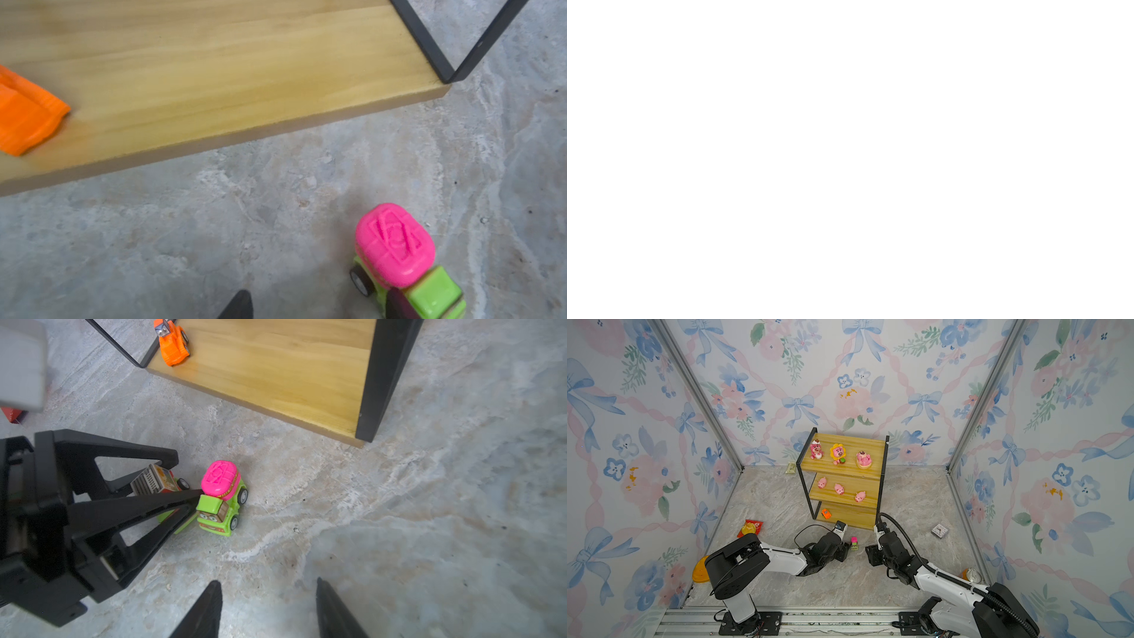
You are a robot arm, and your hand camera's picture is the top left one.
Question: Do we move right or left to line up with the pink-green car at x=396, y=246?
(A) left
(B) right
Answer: B

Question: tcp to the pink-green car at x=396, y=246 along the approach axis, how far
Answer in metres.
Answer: 0.008 metres.

